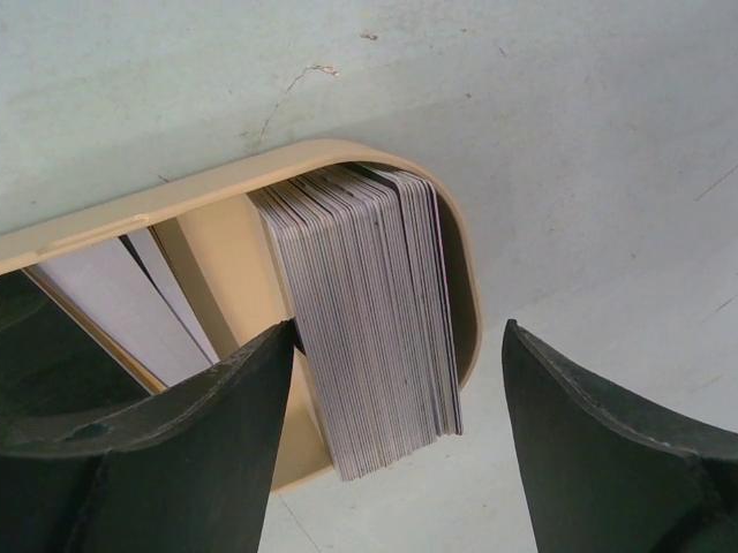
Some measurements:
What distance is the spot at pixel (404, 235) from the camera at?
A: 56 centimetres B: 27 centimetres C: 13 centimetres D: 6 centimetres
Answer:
C
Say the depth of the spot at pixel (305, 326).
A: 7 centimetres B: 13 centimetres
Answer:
B
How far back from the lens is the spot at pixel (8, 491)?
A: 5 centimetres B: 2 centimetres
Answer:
A
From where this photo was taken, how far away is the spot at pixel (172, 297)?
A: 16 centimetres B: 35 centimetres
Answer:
A
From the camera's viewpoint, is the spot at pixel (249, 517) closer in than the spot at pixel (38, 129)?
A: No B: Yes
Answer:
B
